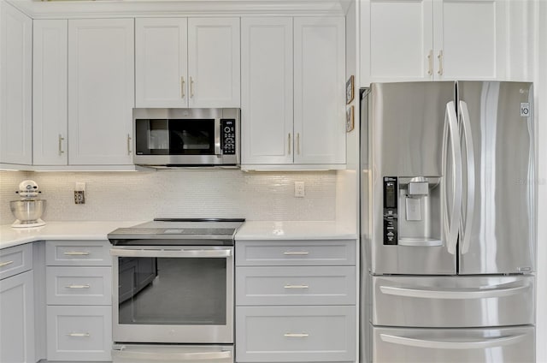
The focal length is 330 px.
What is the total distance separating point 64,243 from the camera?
2041 mm

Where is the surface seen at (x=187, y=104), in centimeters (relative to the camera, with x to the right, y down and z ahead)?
(-60, -54, 234)

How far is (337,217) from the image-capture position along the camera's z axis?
103 inches

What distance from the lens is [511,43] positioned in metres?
2.05

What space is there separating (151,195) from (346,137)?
1.58 metres

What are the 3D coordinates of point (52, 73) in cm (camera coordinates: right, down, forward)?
(-155, -76, 235)

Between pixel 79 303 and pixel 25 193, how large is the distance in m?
0.90

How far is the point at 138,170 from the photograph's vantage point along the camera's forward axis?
8.00 ft

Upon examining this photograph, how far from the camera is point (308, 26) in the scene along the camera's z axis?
7.64 ft

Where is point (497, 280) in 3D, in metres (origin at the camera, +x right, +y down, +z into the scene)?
(1.22, 0.54, 1.83)

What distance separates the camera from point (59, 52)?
2348 mm

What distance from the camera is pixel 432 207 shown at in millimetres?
1811

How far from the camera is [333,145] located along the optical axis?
7.65ft

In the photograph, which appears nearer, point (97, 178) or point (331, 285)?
point (331, 285)

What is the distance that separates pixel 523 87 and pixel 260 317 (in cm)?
196

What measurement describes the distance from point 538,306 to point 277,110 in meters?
1.99

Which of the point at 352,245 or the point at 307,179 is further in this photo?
the point at 307,179

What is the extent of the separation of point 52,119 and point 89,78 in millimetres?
390

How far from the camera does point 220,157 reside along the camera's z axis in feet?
7.46

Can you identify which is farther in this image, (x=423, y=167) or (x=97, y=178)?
(x=97, y=178)

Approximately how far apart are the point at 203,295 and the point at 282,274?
0.50 metres
